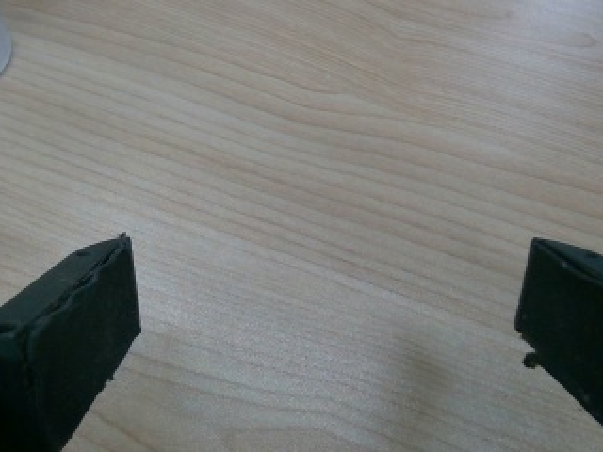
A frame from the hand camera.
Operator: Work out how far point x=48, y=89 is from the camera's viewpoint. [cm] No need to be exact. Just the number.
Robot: 15
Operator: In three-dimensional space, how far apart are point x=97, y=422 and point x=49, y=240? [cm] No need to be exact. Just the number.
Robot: 6
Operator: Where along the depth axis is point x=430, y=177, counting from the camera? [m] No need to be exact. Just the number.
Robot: 0.15
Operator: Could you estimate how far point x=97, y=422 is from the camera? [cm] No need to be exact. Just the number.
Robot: 10
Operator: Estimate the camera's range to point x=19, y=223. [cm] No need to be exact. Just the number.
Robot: 12
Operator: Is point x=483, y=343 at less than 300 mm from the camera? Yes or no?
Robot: Yes
